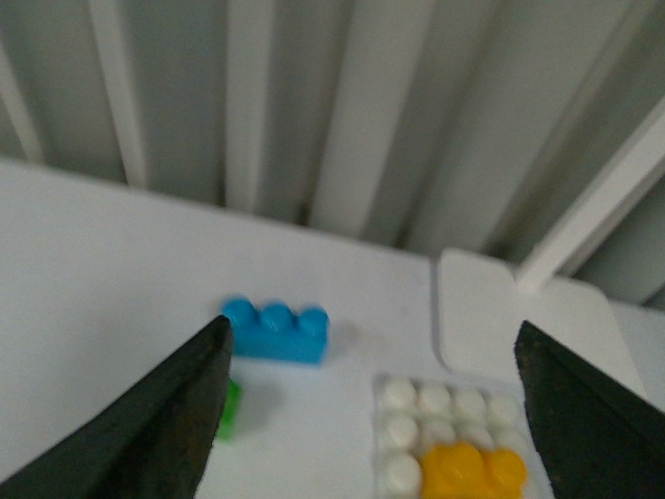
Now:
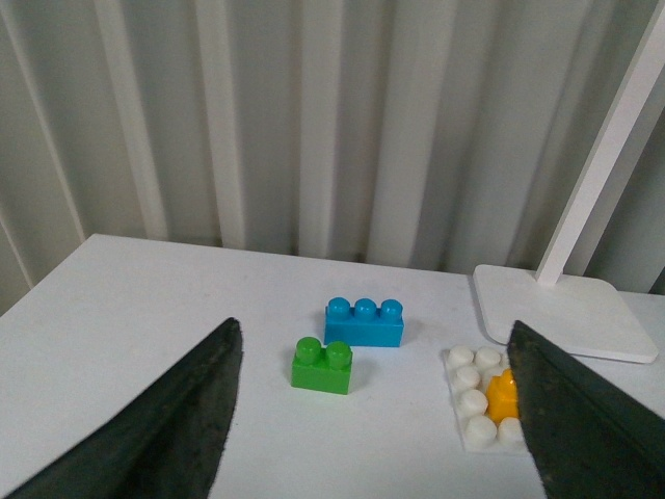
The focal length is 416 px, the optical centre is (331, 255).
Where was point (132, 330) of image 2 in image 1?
out of view
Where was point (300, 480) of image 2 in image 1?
out of view
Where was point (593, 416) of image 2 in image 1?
on the gripper
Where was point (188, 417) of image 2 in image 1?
on the gripper
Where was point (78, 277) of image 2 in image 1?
out of view
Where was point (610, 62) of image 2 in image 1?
out of view
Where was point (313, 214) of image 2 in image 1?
[239, 153]
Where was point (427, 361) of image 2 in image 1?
[353, 391]
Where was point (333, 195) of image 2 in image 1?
[266, 132]
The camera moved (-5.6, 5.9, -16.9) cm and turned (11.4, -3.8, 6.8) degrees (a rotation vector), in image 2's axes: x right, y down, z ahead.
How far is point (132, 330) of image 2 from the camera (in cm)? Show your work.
Match in image 1: out of view, so can't triangulate
Depth ≈ 52.6 cm
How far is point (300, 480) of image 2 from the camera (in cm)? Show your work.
Match in image 1: out of view, so can't triangulate
Depth ≈ 37.3 cm
